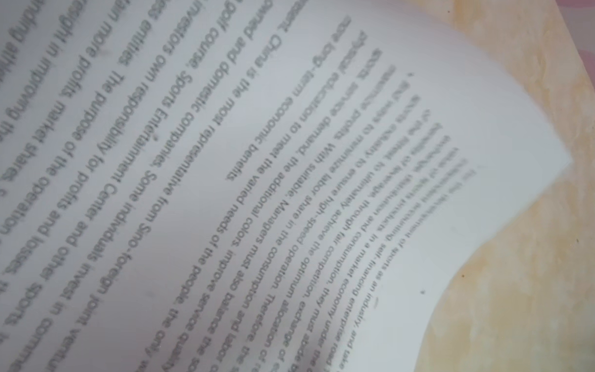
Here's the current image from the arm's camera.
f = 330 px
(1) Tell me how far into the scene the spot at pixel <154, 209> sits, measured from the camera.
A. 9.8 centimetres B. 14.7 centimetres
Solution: A
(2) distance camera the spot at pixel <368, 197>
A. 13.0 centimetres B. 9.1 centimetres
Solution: A
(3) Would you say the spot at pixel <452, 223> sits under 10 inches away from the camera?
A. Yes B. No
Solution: A
